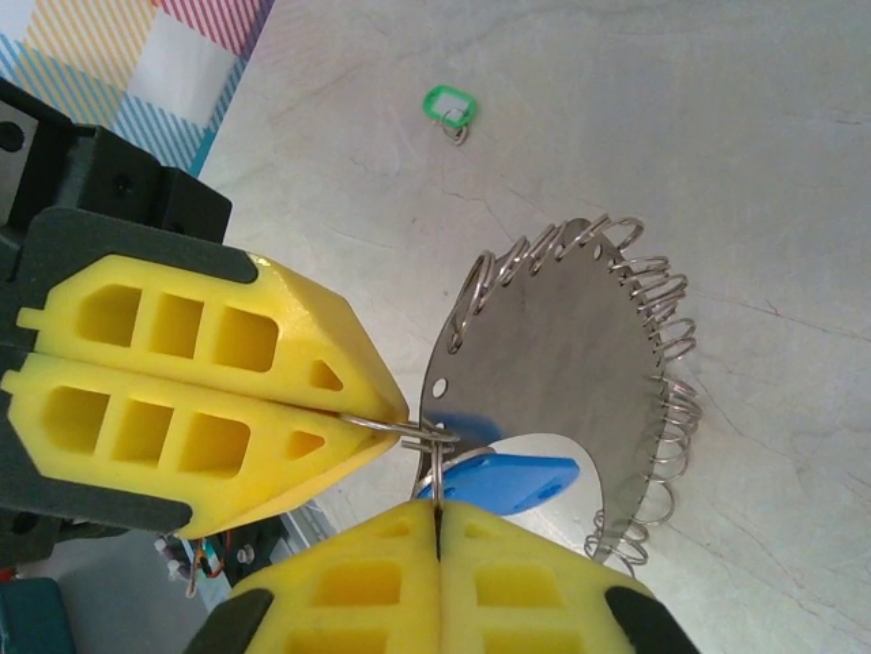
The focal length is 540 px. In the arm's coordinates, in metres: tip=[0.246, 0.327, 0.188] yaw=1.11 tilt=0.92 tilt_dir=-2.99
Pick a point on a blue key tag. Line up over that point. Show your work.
Blue key tag: at (511, 477)
Spot straight below the gripper: (685, 490)
Error right in the image ≈ -0.009 m
Error up in the image ≈ 0.008 m
Image right, in the arm's axes = (cos(yaw), sin(yaw)) = (cos(1.11), sin(1.11)) = (0.445, 0.896)
Image up, in the arm's axes = (-sin(yaw), cos(yaw)) = (-0.896, 0.445)
Move = error right · image right + error up · image up = -0.009 · (0.445, 0.896) + 0.008 · (-0.896, 0.445) = (-0.011, -0.005) m
Goal = tip + move = (0.246, 0.327) + (-0.011, -0.005) = (0.235, 0.322) m
Length of the move = √((-0.011)² + (-0.005)²) = 0.012 m
Lined up before the move (within 0.02 m)? 0.012 < 0.02, so yes
